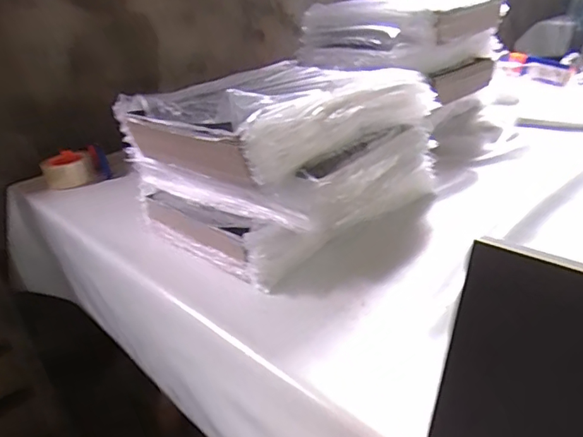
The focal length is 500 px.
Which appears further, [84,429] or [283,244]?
[84,429]

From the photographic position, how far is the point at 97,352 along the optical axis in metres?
1.180

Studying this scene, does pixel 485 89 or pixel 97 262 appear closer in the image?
pixel 97 262

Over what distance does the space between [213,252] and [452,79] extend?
0.676 meters

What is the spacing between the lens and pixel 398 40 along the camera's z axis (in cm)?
98.1

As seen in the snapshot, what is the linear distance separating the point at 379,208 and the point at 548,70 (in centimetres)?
73.0

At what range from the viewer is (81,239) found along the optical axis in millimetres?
858

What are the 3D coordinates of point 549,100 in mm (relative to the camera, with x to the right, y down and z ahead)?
(585, -267, 1114)

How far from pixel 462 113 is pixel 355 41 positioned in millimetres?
311

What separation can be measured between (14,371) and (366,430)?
3.210 feet

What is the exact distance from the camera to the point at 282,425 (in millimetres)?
501

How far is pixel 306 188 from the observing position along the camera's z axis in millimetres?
599

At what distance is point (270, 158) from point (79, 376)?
0.888 m

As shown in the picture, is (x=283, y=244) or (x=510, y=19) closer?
(x=283, y=244)

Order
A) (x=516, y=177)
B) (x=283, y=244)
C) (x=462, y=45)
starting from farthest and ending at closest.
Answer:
(x=462, y=45) > (x=516, y=177) > (x=283, y=244)

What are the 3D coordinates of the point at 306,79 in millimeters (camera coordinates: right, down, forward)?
(26, -246, 878)

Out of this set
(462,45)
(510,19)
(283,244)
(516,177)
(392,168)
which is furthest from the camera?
(510,19)

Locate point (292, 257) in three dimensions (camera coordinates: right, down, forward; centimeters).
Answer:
(0.2, 5.1, 64.7)

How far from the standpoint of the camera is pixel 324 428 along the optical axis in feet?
1.491

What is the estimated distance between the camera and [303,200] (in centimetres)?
60.0

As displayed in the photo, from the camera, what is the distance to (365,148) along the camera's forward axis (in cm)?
67.7

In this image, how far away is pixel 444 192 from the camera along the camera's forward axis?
2.709ft

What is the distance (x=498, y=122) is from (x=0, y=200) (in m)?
1.093
